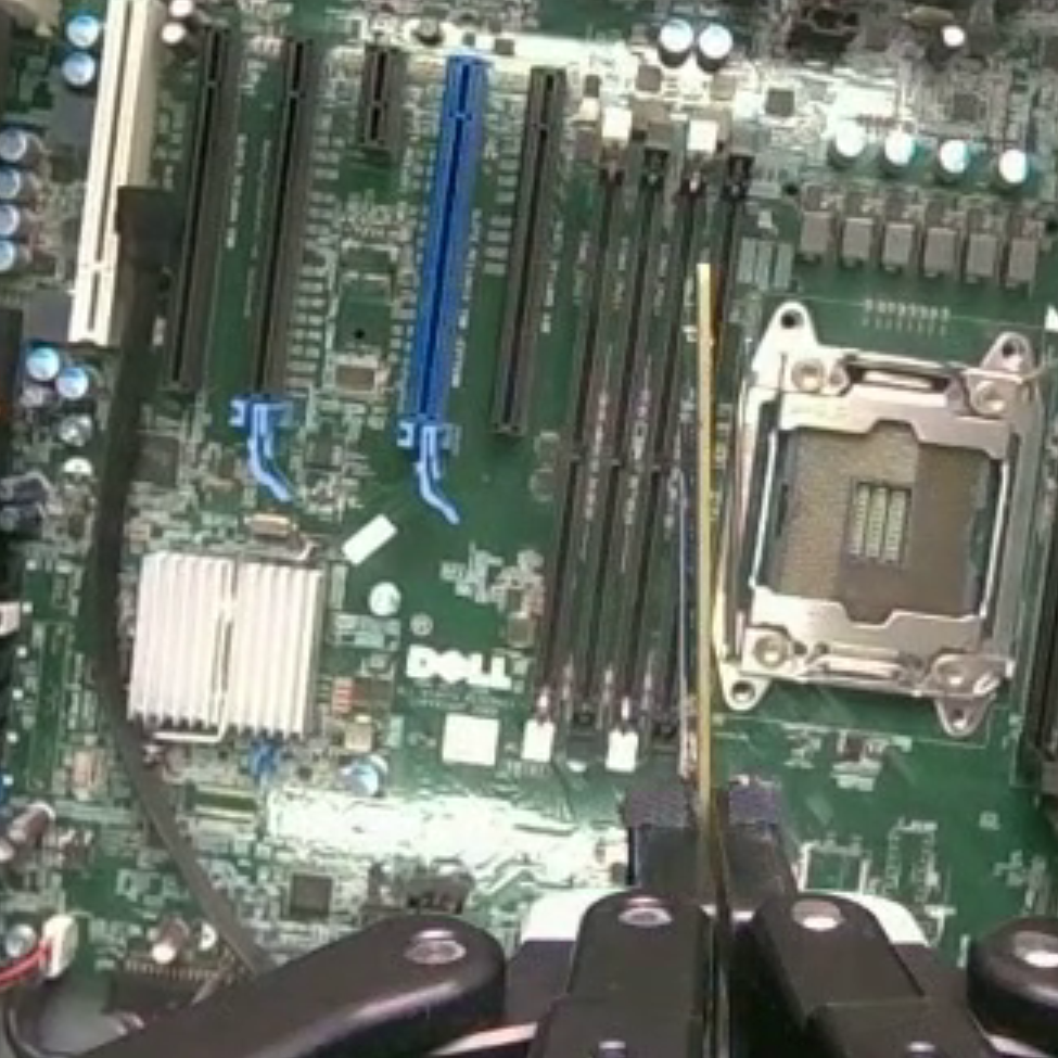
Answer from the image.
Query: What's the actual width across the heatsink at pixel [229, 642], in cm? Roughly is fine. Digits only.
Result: 5
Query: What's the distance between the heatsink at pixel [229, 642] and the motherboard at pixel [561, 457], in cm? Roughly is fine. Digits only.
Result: 9
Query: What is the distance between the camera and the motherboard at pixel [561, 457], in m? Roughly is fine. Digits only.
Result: 0.32
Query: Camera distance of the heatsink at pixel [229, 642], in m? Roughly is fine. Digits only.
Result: 0.32
